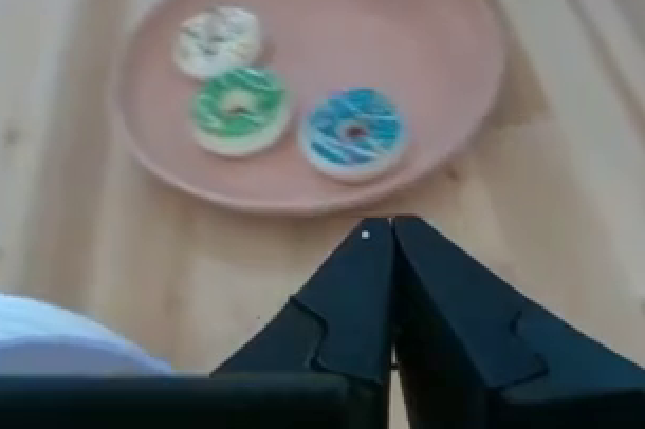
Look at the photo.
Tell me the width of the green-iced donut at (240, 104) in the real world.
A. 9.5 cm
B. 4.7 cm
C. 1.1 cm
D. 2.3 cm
B.
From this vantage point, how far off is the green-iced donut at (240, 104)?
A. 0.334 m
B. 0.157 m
A.
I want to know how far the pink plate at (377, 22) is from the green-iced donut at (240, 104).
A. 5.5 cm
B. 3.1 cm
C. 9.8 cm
C.
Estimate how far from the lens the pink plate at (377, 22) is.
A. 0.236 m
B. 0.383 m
B.
